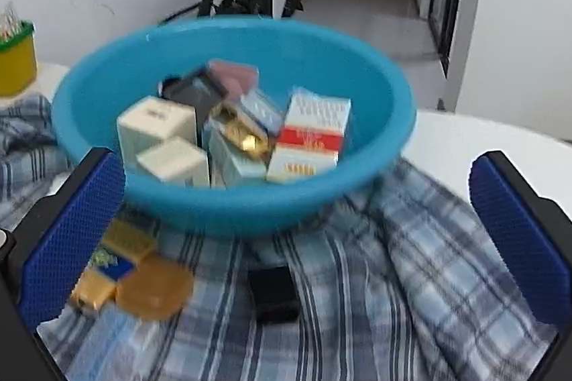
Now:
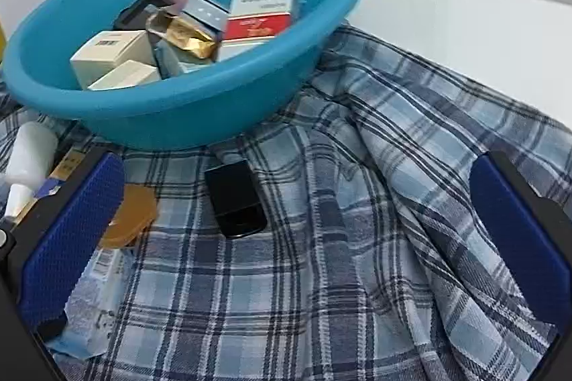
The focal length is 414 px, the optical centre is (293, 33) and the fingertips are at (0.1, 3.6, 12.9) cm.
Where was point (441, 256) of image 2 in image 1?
[449, 368]
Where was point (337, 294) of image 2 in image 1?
out of view
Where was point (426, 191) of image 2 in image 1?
[442, 313]
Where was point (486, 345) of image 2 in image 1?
out of view
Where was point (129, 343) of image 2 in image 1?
out of view
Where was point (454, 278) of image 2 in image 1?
out of view
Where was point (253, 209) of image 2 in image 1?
[290, 308]
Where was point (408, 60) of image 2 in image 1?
[435, 189]
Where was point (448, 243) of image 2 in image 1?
[456, 359]
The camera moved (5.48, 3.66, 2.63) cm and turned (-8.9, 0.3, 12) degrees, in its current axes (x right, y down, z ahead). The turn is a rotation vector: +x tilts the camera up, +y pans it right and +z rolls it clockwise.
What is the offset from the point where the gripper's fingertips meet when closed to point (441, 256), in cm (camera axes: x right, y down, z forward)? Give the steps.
Same point in image 1: (449, 368)
Lens distortion: too large to triangulate
Depth ≈ 17.7 cm
Right of the camera ≈ 7.5 cm
Down from the camera ≈ 11.3 cm
Offset = (right, down, depth) − fingertips = (7.5, 11.3, 17.7) − (0.1, 3.6, 12.9) = (7.4, 7.7, 4.8) cm
If I closed now, would that point be between the fingertips? no
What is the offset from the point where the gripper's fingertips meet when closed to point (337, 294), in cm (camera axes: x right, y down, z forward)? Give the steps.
Same point in image 1: out of view, so can't triangulate
Depth ≈ 17.1 cm
Right of the camera ≈ 2.1 cm
Down from the camera ≈ 12.7 cm
Offset = (right, down, depth) − fingertips = (2.1, 12.7, 17.1) − (0.1, 3.6, 12.9) = (2.0, 9.1, 4.2) cm
If I closed now, would that point be between the fingertips? no
